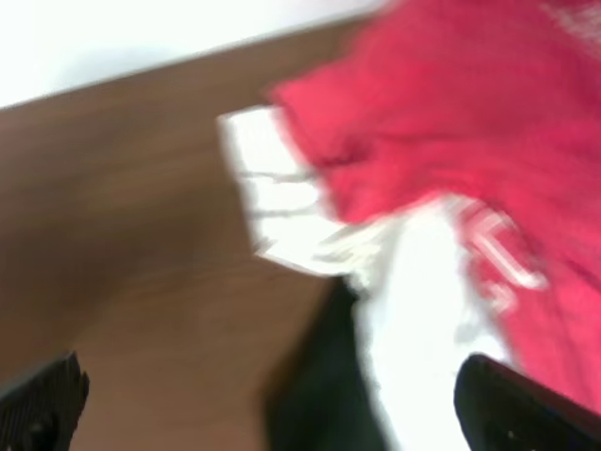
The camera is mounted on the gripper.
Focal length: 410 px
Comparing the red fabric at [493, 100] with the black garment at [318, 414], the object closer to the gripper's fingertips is the black garment.
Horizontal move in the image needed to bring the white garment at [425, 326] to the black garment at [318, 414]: left.
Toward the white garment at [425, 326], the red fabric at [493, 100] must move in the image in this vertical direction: down.
